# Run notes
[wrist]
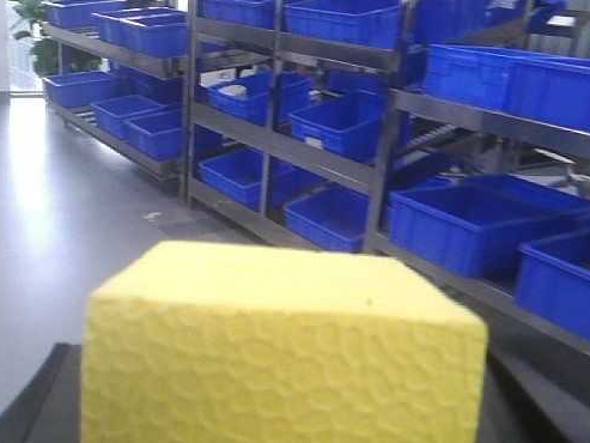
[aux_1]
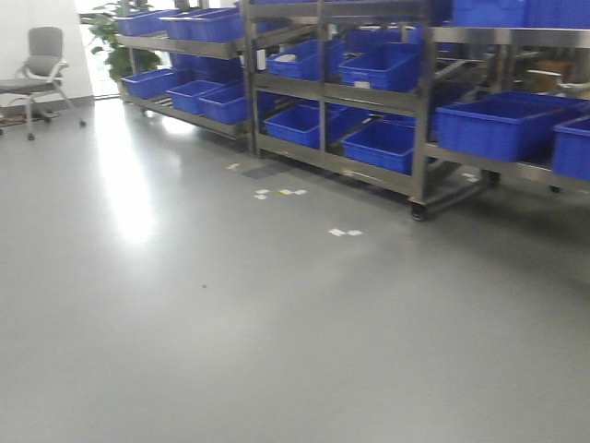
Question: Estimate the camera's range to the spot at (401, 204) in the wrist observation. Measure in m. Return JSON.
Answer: {"result_m": 1.97}

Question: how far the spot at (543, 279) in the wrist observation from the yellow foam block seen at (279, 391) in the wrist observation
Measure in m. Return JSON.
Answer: {"result_m": 1.62}

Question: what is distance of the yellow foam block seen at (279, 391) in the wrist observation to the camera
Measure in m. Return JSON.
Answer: {"result_m": 0.08}

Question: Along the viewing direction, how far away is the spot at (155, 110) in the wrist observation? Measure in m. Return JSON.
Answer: {"result_m": 3.66}

